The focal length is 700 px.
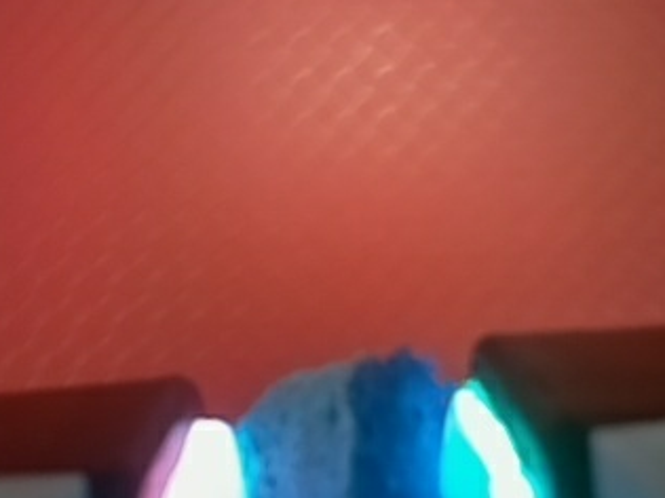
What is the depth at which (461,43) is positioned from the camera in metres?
0.20

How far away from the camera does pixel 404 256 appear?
0.20 meters

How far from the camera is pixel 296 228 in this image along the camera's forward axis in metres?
0.20

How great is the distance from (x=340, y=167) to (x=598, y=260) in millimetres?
79

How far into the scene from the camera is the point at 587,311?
0.658 feet

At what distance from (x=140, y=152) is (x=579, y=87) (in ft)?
0.42

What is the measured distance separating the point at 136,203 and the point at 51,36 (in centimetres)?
5.6

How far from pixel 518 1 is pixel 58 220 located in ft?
0.49

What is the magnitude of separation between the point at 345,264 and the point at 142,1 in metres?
0.10

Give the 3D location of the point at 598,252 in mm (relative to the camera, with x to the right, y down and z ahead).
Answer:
(77, 1, 200)

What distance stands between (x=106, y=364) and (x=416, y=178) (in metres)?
0.10

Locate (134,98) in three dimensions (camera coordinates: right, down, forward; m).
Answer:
(-0.058, -0.044, 0.202)

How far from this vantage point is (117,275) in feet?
0.67

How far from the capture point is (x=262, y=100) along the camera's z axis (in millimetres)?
201

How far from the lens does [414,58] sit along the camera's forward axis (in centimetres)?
19.9

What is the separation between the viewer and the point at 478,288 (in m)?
0.20

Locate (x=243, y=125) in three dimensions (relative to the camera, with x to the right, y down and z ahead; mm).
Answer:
(-26, -36, 202)

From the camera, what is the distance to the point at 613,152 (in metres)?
0.20
